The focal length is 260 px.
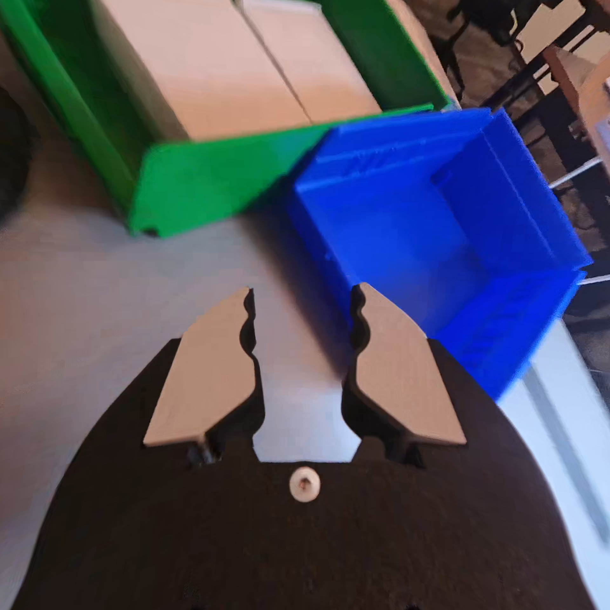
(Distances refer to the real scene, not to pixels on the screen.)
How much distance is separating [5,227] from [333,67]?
0.978 ft

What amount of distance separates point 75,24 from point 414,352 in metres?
0.351

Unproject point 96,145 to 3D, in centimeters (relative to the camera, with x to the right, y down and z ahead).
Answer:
(-12.2, -9.3, 14.9)

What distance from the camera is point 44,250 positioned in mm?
167

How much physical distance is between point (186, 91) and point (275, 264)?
136 mm

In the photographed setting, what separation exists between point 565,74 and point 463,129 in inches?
54.31

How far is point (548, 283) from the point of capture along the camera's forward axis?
0.297m

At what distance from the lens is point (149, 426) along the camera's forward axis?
2.50 inches

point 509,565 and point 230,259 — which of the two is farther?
point 230,259

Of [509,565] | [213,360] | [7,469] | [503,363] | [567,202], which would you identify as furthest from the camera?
[567,202]

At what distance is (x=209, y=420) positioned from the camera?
6.5cm

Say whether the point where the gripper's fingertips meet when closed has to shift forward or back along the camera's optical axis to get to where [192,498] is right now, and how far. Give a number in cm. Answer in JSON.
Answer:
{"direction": "back", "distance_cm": 9.7}

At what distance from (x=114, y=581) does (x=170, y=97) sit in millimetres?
230

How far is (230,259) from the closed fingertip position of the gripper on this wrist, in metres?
0.104

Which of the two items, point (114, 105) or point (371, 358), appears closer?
point (371, 358)

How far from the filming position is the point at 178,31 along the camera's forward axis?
0.613 ft

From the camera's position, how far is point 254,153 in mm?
154

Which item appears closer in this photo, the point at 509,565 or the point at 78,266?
the point at 509,565

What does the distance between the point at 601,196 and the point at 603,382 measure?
5.132 feet

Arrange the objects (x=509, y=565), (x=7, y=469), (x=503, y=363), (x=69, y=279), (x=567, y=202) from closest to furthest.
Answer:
(x=509, y=565)
(x=7, y=469)
(x=69, y=279)
(x=503, y=363)
(x=567, y=202)

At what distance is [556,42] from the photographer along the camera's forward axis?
1.237 m

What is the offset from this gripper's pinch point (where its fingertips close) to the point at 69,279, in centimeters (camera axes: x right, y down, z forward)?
(-15.5, -0.8, 2.4)

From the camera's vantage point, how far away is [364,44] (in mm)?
269

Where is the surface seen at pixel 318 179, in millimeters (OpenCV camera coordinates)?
(11, -108, 221)

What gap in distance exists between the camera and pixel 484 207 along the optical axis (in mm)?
347

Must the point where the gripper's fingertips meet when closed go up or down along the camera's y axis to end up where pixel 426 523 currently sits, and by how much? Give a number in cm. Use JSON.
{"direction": "down", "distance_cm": 4.6}

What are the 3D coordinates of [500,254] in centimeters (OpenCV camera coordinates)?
(27.1, -7.0, 35.4)
